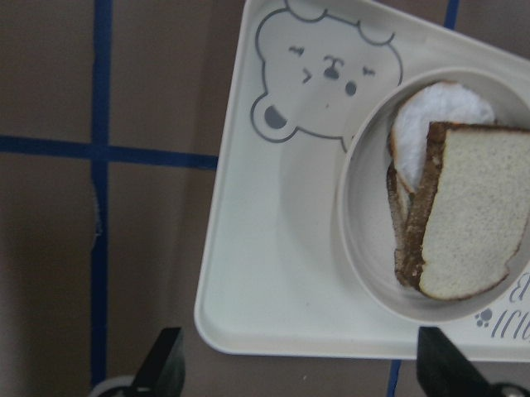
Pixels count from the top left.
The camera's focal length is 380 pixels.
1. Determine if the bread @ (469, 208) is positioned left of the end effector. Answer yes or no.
no
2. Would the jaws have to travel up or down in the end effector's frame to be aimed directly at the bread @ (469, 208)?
Go up.
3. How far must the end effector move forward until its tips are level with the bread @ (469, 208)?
About 129 mm along the axis.
